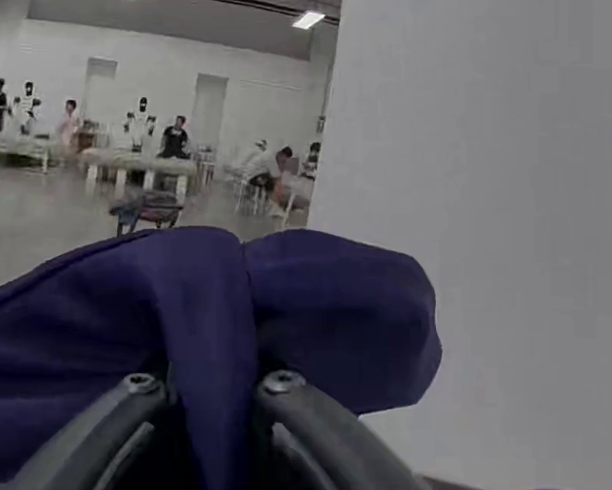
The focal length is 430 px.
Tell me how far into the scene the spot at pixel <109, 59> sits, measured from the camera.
Maybe 6154 mm.

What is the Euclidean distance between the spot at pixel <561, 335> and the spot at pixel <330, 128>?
~898 mm

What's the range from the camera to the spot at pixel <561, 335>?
About 379 mm.

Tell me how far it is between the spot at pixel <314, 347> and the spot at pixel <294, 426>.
Looks like 44 mm.

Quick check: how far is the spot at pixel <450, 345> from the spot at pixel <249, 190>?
Somewhere around 6235 mm.

